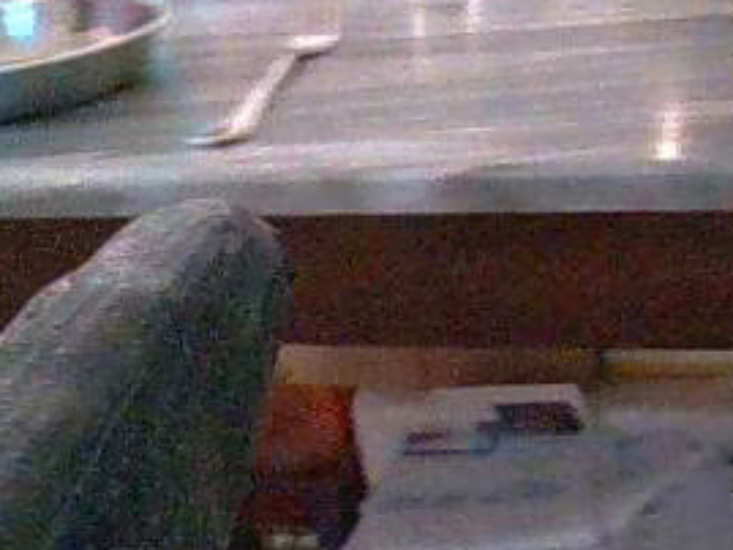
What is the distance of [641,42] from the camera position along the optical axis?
51.0 cm

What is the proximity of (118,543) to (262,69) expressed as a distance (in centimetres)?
48.8

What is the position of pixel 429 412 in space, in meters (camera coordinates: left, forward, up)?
(-0.059, 1.017, -0.126)

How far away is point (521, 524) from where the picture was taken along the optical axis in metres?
0.900

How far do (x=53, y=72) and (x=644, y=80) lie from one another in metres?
0.254

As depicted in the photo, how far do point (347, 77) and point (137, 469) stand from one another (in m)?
0.451

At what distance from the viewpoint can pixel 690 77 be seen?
455mm

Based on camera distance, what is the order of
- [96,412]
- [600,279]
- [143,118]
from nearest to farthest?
[96,412], [600,279], [143,118]

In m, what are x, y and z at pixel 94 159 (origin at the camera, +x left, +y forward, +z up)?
(0.105, 0.456, 0.046)

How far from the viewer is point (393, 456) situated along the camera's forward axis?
1.021m

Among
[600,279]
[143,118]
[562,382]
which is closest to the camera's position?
[600,279]

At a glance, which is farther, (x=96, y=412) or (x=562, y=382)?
(x=562, y=382)

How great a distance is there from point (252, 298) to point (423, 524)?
0.855m

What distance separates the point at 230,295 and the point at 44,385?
2.1 centimetres

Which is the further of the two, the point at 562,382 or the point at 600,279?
the point at 562,382

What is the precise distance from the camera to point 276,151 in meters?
0.434

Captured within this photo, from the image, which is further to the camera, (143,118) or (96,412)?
(143,118)

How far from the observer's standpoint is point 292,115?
1.550ft

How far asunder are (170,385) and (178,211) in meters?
0.025

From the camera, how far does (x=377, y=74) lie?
1.677 feet

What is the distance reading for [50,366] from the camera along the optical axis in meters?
0.075

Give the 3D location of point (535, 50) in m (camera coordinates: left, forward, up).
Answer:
(-0.081, 0.520, 0.108)

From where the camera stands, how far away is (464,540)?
895mm
